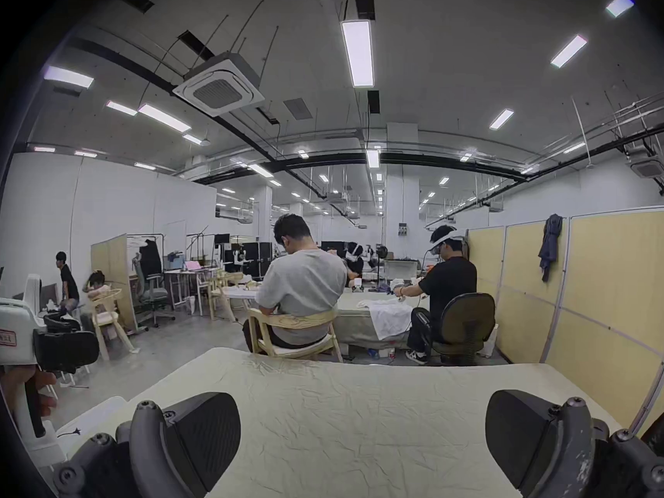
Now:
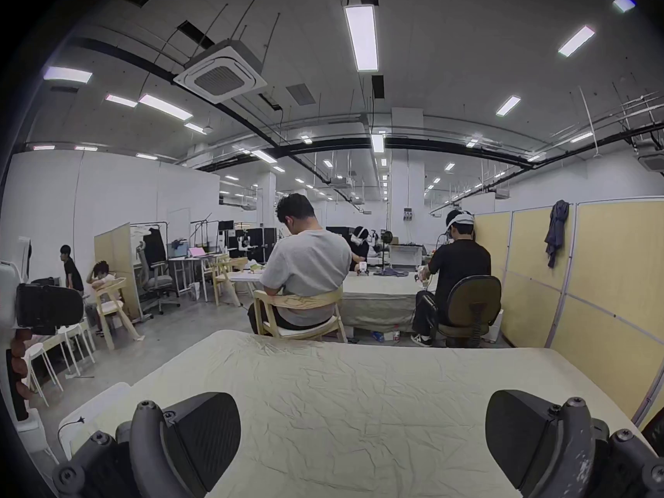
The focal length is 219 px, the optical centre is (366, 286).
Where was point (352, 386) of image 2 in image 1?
[346, 406]
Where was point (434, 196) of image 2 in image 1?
[429, 211]
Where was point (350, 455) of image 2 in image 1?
[345, 476]
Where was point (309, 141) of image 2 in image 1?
[305, 155]
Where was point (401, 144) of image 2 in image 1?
[396, 159]
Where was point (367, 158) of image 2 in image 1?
[363, 173]
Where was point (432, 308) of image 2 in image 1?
[426, 326]
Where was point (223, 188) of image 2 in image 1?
[220, 200]
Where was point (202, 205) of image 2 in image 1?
[198, 217]
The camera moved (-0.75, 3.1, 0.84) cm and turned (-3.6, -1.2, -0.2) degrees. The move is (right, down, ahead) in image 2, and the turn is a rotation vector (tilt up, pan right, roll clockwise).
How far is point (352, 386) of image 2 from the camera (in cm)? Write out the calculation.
Same point in image 1: (346, 406)
Lens distortion: too large to triangulate
Depth ≈ 75.9 cm
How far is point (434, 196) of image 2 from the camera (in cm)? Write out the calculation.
Same point in image 1: (429, 211)
Lens distortion: too large to triangulate
Depth ≈ 761.7 cm
